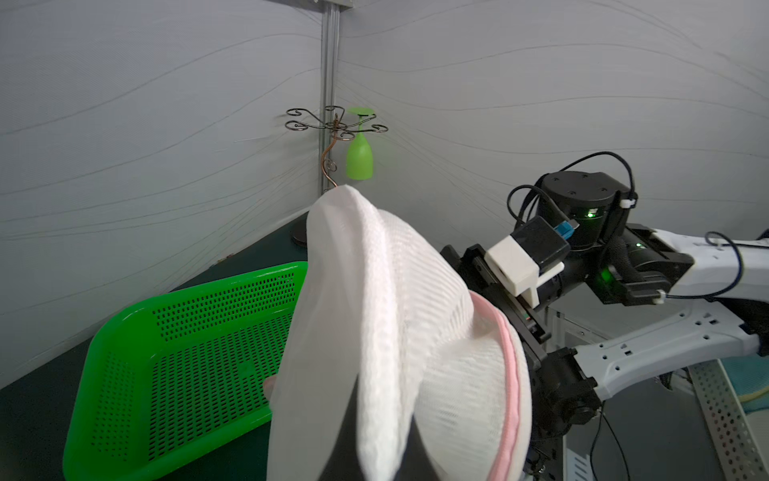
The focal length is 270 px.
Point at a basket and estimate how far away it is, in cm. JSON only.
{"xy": [182, 358], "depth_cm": 47.8}
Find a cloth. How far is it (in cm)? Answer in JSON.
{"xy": [385, 323], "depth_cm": 9.0}
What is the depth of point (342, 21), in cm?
72.6
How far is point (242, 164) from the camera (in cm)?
66.1
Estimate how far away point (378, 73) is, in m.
0.729
